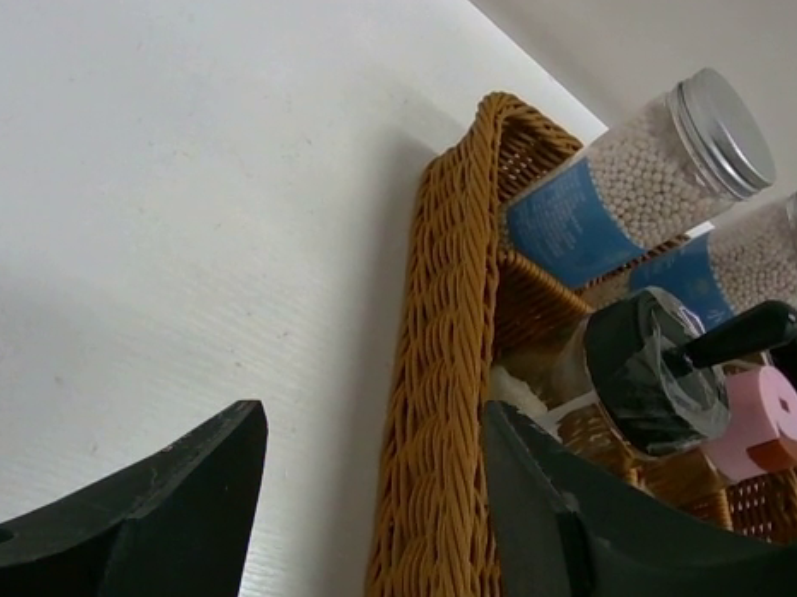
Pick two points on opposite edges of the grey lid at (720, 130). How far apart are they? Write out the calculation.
Real size ≈ 5.5 cm
Endpoints: (686, 79), (760, 190)
Size in the image = sqrt((760 - 686)^2 + (190 - 79)^2) = 133 px
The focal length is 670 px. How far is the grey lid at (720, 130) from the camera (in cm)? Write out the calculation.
Distance = focal length * real size / size in the image = 670 * 5.5 / 133 = 27.7 cm
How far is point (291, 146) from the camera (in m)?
0.33
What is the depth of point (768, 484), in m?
0.42
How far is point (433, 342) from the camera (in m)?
0.29
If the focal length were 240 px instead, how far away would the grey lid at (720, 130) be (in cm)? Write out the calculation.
Distance = focal length * real size / size in the image = 240 * 5.5 / 133 = 9.9 cm
